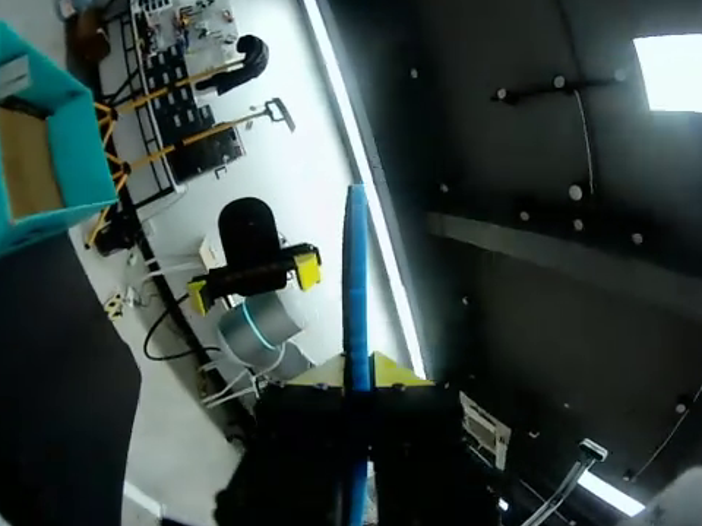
From where the picture was taken, point (394,215) is about 3.23 meters away.
Given the insole near (357,325) and point (353,57), the farther one from the lens is point (353,57).
Between point (525,94) and point (528,408), the object deeper in the scene is point (528,408).
